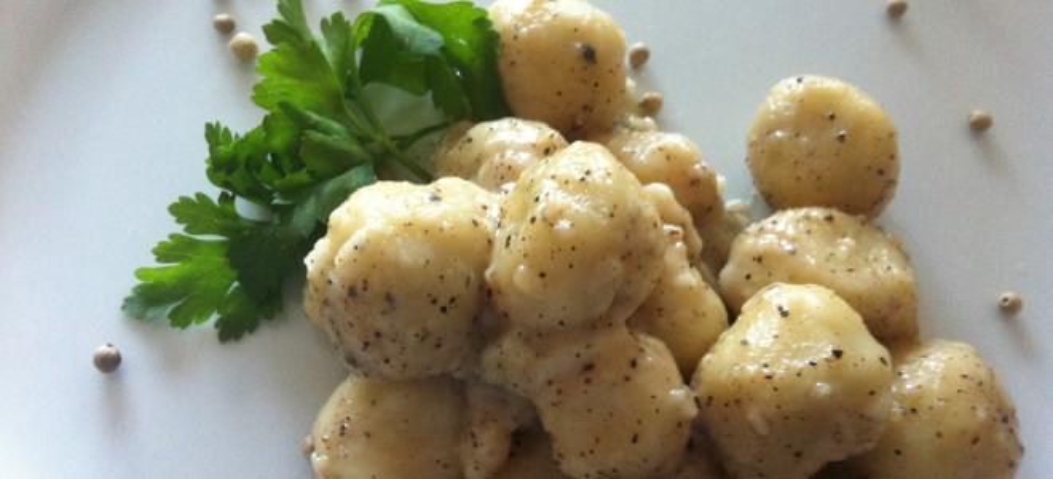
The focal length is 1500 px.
Q: The round dumpling near 402,275 width? Tell me briefly.
A: Best guess: 0.034 metres.
Q: Tell me the actual length of the gnocchi near 827,265. Tell me briefly.
A: around 0.033 metres
